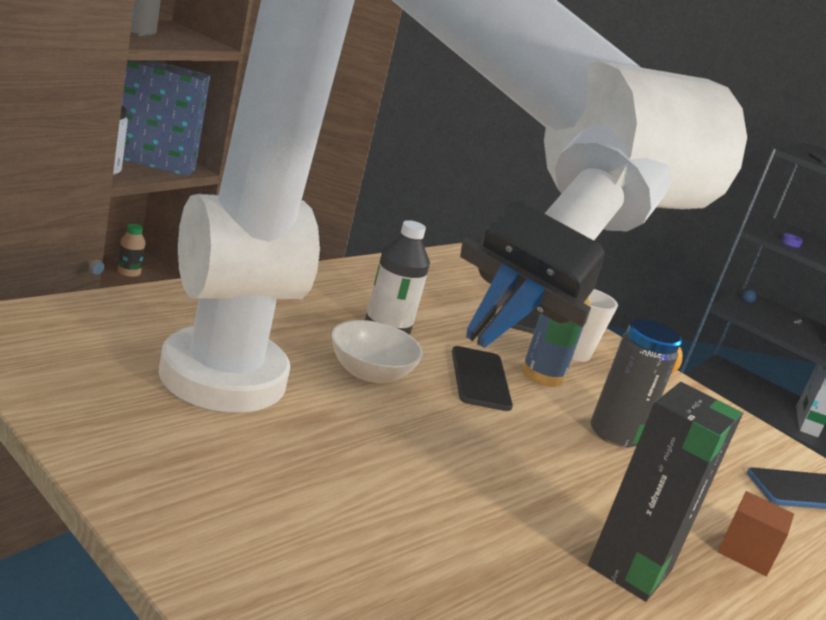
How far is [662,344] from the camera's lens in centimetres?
112.5

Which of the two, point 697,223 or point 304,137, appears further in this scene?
point 697,223

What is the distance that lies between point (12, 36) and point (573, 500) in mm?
1089

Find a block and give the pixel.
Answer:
(756, 533)

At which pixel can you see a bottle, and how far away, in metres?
[400, 279], 1.266 metres

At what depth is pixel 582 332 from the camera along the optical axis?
1357mm

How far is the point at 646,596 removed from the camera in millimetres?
925

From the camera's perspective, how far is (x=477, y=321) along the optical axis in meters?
0.663

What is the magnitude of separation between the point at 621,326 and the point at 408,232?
2746mm

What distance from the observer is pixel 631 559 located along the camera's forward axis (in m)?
0.925

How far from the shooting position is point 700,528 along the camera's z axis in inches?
42.05

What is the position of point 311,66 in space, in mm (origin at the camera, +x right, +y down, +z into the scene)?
(-94, -225, 893)

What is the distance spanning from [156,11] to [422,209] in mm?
1855

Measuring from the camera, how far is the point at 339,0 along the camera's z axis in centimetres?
87.0

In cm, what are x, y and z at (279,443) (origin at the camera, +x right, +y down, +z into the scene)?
(-14.1, 14.0, 101.6)

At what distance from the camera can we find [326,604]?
820 millimetres

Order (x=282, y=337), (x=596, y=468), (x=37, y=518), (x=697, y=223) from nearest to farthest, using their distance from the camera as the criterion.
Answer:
(x=596, y=468), (x=282, y=337), (x=37, y=518), (x=697, y=223)

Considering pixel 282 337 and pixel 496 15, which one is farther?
pixel 282 337

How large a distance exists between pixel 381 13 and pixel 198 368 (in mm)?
1006
